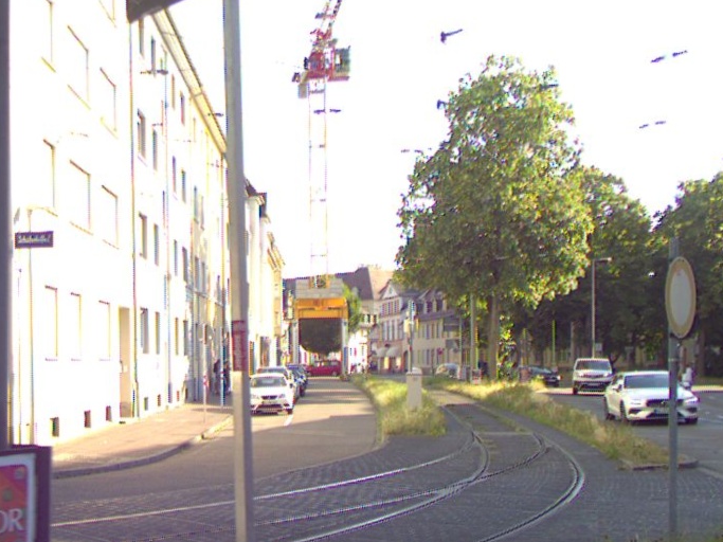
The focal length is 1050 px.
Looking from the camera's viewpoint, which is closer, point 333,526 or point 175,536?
point 175,536

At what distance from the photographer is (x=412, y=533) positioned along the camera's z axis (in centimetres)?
1082

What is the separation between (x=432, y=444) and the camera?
21.4 m

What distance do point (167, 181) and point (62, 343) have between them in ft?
58.3

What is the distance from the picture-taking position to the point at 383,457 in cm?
1858

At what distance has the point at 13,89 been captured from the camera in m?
2.56

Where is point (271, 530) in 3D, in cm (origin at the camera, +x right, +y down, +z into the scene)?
(-90, 255, 1075)

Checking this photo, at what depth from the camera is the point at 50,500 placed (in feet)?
42.8

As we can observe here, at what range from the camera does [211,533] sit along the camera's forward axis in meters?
10.5

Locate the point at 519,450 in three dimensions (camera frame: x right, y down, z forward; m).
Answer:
(2.80, 3.22, 20.53)

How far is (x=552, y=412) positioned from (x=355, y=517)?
20.3 m

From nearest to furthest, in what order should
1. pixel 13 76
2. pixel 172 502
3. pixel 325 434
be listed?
pixel 13 76 → pixel 172 502 → pixel 325 434

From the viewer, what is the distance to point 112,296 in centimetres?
2755

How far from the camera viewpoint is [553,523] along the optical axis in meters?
11.6

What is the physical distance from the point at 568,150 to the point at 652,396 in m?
35.0

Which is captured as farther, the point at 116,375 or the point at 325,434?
the point at 116,375

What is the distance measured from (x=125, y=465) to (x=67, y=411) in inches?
170

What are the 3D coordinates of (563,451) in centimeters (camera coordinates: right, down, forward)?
(350, 316, 2023)

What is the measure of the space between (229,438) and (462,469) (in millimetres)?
9176

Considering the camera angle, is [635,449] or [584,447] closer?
[635,449]

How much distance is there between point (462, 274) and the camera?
58.3 metres

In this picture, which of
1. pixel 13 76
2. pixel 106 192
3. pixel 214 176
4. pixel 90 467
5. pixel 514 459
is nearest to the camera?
pixel 13 76

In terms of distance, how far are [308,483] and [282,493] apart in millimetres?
1259
